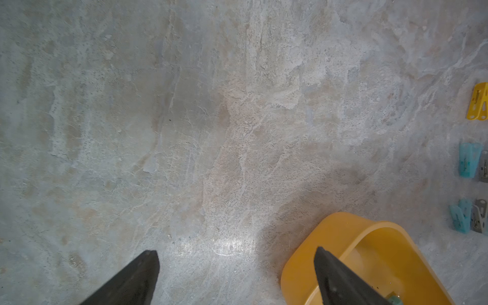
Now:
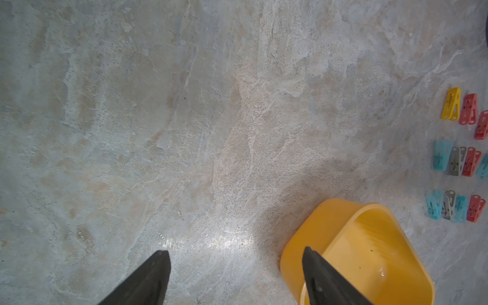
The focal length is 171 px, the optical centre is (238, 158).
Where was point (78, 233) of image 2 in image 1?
[71, 259]
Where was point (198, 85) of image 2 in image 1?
[183, 106]
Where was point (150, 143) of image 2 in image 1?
[137, 168]
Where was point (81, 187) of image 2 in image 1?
[72, 214]
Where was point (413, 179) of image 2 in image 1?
[433, 189]
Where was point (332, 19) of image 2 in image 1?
[328, 21]
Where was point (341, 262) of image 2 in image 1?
hidden
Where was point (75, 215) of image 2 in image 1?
[67, 242]
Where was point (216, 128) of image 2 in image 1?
[204, 148]
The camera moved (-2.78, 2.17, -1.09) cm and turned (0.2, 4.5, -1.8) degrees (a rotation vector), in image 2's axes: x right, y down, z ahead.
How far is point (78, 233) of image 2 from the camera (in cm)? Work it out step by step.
Same point in image 1: (71, 259)
Lens distortion: small, but non-square pixels can throw off triangulation
Depth by eye ≈ 17.3 cm
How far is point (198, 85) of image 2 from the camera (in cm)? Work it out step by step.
Same point in image 1: (183, 106)
Lens distortion: small, but non-square pixels can throw off triangulation
Depth by eye ≈ 19.3 cm
